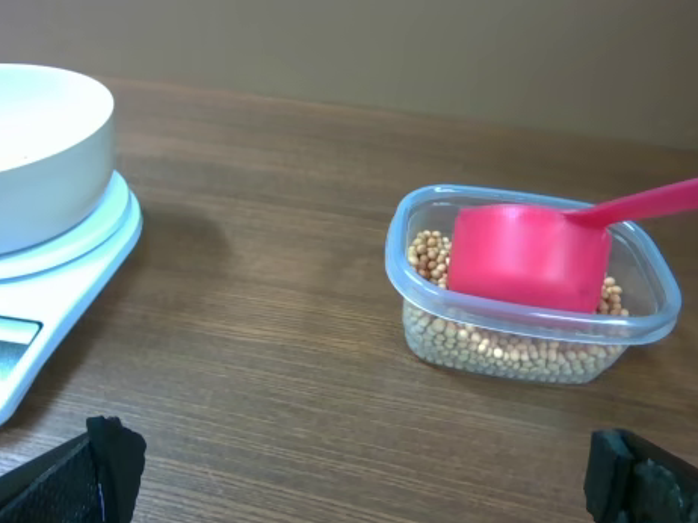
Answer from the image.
Q1. What forward advance puts the fingertips level with the pink scoop? Reply in plain English.
A1. Estimated 15.5 cm.

Q2. What forward advance puts the fingertips level with the container at (553, 346)? Reply in plain English.
A2. Estimated 15.2 cm.

Q3. How far left or right of the fingertips is the pink scoop? Reply in plain English.
A3. Should be 8.1 cm right.

Q4. Lateral offset direction of the container at (553, 346) relative to the TCP: left or right? Reply in plain English.
A4. right

